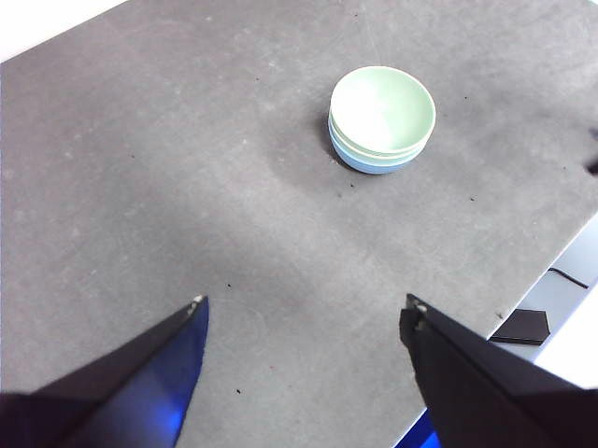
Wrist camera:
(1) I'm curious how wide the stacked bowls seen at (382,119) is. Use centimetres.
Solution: Roughly 14.6cm.
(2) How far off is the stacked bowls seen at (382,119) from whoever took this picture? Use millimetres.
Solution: Roughly 638mm.
